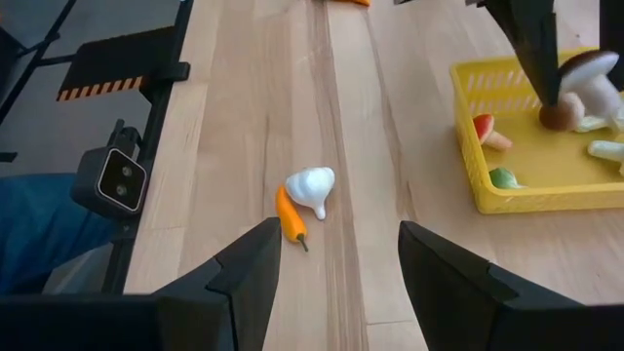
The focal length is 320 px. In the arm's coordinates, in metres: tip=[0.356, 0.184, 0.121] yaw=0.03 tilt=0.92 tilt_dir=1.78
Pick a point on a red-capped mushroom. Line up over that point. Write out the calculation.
Red-capped mushroom: pixel (490, 137)
Where the gripper would land: (371, 299)
Offset right in the image ≈ 0.101 m
Offset up in the image ≈ 0.112 m
Image right, in the arm's axes = (cos(yaw), sin(yaw)) = (cos(0.03), sin(0.03)) = (1.000, 0.030)
Image up, in the arm's axes = (-sin(yaw), cos(yaw)) = (-0.030, 1.000)
Move = offset right × image right + offset up × image up = 0.101 × (1.000, 0.030) + 0.112 × (-0.030, 1.000) = (0.098, 0.115) m
Goal = tip + move = (0.356, 0.184) + (0.098, 0.115) = (0.454, 0.299) m
Distance to move = √(0.098² + 0.115²) = 0.151 m
Lined up to begin with (within 0.02 m)? 0.151 ≥ 0.02, so no
